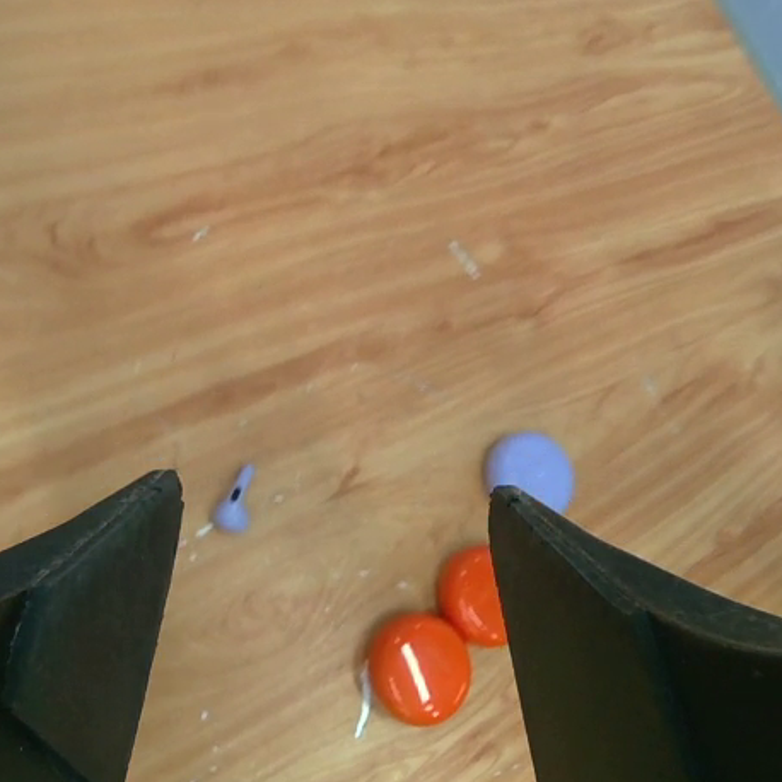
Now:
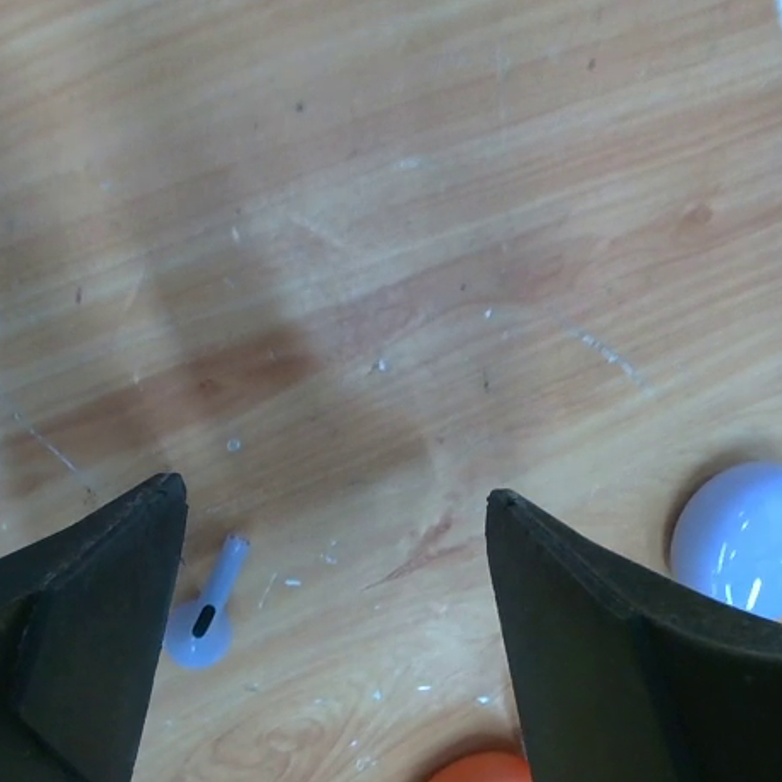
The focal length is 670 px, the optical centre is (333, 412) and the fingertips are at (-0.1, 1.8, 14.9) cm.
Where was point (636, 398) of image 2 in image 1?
[442, 406]
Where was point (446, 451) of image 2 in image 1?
[348, 430]
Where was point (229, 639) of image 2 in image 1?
[248, 528]
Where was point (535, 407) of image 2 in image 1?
[389, 409]
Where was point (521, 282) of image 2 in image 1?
[368, 352]
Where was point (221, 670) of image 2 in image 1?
[244, 548]
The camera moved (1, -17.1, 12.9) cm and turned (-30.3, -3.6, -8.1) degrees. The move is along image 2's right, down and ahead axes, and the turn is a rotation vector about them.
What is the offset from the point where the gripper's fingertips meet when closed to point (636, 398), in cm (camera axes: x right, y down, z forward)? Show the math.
Match in image 1: (442, 406)
Lens distortion: small
Corrected for the turn = (442, 406) rotated by (30.3, 3.6, 8.1) degrees = (536, 34)
Parallax in y = 34 - 398 = -364 px
Pixels from centre = 34 - 412 = -378 px
Depth = (focal length * move down - pixels from centre * move ahead) / parallax = (670 * (-17.1) - (-378) * 12.9) / (-364) = (-11457 - (-4876.2)) / (-364) = -6580.8 / (-364) = 18.1 cm
Right of the camera = (x - centre x) * depth / focal length = (636 - 333) * 18.1 / 670 = 8.2 cm
Down from the camera = (y - centre y) * depth / focal length = (398 - 412) * 18.1 / 670 = -0.4 cm
From the fingertips = (right, down, depth) - fingertips = (8.2, -0.4, 18.1) - (-0.1, 1.8, 14.9) = (8.3, -2.2, 3.2) cm
Would the fingertips close on that exact spot? no
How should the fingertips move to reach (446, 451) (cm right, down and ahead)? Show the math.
Match in image 1: (348, 430)
Lens distortion: small
Corrected for the turn = (348, 430) rotated by (30.3, 3.6, 8.1) degrees = (421, 51)
Parallax in y = 51 - 451 = -400 px
Pixels from centre = 51 - 412 = -361 px
Depth = (focal length * move down - pixels from centre * move ahead) / parallax = (670 * (-17.1) - (-361) * 12.9) / (-400) = (-11457 - (-4656.9)) / (-400) = -6800.1 / (-400) = 17.0 cm
Right of the camera = (x - centre x) * depth / focal length = (446 - 333) * 17.0 / 670 = 2.9 cm
Down from the camera = (y - centre y) * depth / focal length = (451 - 412) * 17.0 / 670 = 1.0 cm
From the fingertips = (right, down, depth) - fingertips = (2.9, 1.0, 17.0) - (-0.1, 1.8, 14.9) = (3.0, -0.8, 2.1) cm
Would the fingertips close on that exact spot? no
